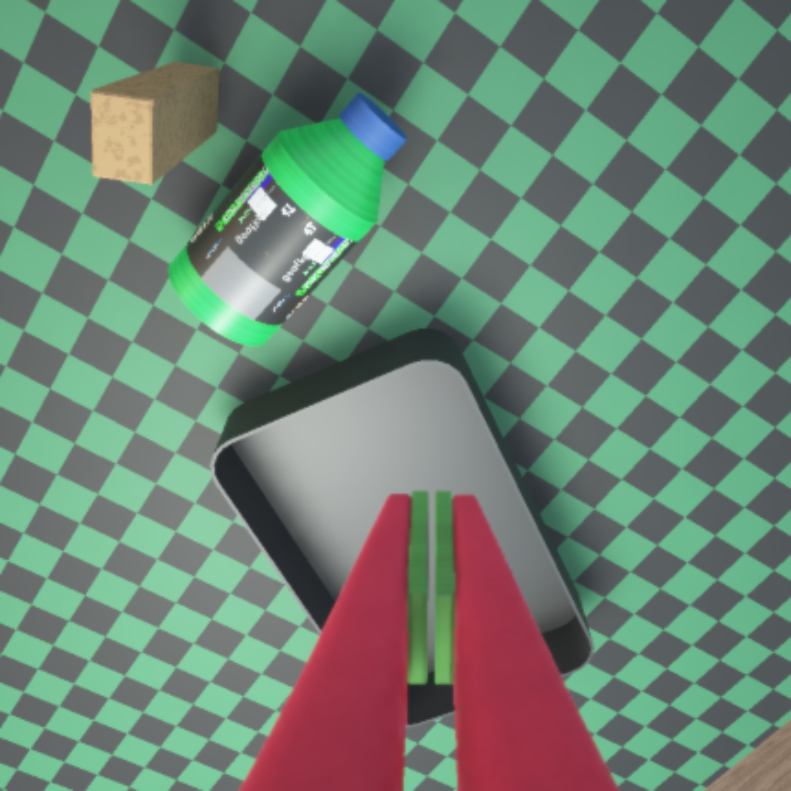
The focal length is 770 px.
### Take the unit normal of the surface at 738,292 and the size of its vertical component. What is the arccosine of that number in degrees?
0

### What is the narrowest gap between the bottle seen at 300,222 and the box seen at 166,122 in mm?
23

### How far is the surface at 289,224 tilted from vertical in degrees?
86

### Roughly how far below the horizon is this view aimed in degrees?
61

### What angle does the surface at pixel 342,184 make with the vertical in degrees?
53

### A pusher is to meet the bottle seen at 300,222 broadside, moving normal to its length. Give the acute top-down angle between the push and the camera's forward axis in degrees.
48

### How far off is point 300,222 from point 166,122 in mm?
74

